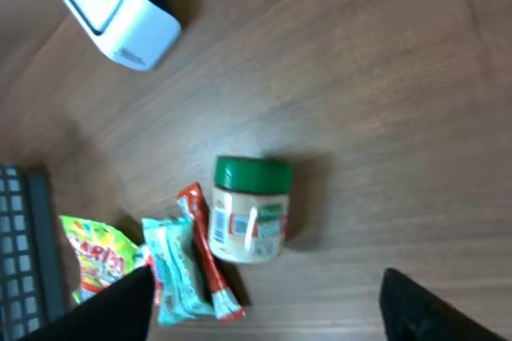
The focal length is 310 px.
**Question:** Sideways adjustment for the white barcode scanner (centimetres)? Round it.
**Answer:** 15 cm left

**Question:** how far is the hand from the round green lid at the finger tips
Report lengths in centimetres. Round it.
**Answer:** around 15 cm

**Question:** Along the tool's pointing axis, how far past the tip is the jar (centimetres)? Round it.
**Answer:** around 14 cm

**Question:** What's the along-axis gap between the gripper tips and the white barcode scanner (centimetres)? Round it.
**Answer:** around 30 cm

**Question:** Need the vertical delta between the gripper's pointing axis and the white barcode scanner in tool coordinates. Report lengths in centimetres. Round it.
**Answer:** 7 cm up

